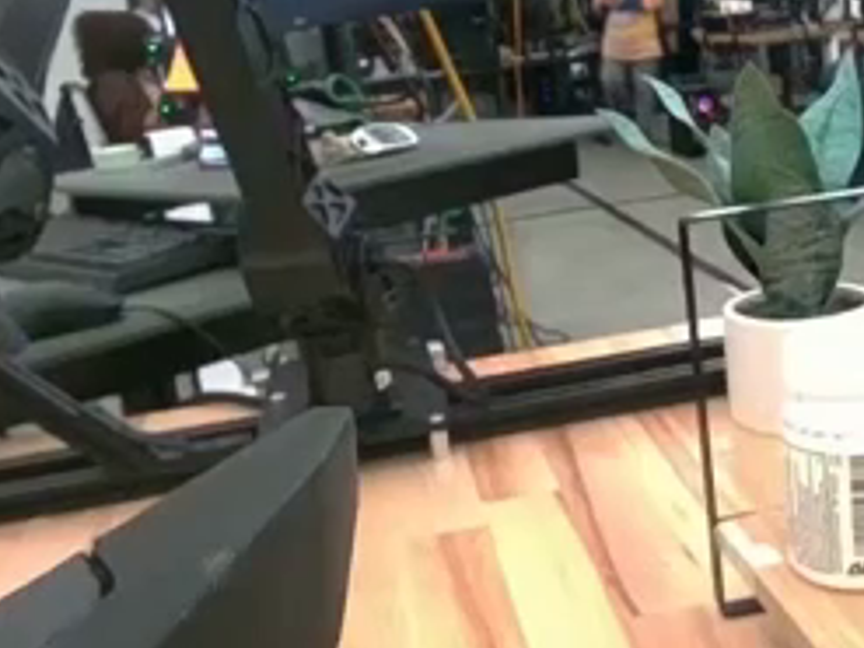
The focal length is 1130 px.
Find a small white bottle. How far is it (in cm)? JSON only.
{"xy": [848, 366], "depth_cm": 40.4}
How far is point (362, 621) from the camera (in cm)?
53.4
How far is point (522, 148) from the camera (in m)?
1.184
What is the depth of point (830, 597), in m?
0.418
